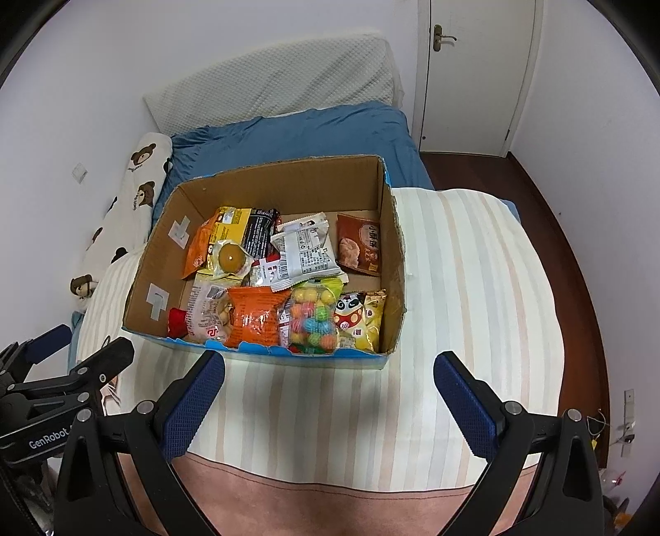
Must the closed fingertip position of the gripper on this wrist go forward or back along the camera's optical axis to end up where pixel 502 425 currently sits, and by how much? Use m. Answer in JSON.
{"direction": "back", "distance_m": 0.071}

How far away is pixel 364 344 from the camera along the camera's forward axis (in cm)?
30.7

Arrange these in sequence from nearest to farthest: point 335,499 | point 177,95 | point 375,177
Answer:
point 335,499 < point 375,177 < point 177,95

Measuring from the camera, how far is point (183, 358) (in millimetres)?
365

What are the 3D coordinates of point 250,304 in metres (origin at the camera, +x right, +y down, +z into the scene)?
(-0.110, 0.034, 0.341)

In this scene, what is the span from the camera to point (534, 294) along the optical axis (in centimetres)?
32.3

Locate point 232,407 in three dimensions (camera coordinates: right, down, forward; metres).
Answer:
(-0.151, 0.198, 0.341)

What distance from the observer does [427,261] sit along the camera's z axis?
0.40 m

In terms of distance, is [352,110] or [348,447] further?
[352,110]

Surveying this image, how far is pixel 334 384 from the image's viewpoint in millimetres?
339

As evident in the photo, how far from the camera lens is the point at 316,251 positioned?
0.34 m

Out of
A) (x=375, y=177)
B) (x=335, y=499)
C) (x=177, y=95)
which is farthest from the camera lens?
(x=177, y=95)

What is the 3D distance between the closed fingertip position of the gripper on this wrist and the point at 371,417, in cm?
24.4

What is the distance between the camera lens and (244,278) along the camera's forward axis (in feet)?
1.23

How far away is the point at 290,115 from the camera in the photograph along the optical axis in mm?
1263

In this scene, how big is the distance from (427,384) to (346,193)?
13.01 inches

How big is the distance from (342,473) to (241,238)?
403 millimetres

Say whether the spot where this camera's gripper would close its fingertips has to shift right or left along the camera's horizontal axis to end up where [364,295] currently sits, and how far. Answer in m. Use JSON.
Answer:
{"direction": "right", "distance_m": 0.045}

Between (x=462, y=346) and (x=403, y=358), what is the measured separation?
0.297ft

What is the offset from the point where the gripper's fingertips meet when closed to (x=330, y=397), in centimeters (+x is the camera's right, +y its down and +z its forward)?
(0.1, 12.8, 20.2)

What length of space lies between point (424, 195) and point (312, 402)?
1.378ft

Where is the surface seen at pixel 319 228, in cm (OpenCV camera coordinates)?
(-1.5, -8.0, 38.1)

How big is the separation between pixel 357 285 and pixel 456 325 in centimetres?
16.6

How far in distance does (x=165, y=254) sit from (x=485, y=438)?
1.612ft

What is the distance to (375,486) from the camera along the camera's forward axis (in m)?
0.26

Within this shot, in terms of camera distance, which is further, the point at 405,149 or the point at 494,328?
the point at 405,149

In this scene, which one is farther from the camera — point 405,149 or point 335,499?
point 405,149
